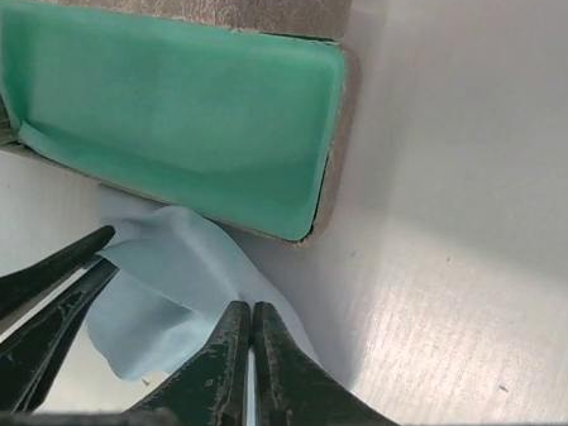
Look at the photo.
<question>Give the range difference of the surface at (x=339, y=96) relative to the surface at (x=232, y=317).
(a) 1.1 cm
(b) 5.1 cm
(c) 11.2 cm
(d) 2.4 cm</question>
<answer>b</answer>
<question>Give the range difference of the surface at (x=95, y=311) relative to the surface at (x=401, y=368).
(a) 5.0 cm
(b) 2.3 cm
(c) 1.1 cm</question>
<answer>a</answer>
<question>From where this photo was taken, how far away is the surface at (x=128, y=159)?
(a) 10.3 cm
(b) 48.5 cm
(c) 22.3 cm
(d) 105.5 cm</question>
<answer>c</answer>
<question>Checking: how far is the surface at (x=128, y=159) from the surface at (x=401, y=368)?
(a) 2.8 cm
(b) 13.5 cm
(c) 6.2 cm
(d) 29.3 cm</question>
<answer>b</answer>
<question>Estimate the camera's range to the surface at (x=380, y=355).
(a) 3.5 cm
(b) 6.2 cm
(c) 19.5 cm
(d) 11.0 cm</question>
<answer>c</answer>
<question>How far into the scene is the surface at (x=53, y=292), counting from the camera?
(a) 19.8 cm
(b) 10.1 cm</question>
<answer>a</answer>
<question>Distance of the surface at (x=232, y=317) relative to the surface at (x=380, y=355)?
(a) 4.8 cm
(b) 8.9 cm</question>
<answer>b</answer>
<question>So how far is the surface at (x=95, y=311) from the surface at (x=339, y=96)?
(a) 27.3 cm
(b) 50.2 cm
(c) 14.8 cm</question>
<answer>c</answer>
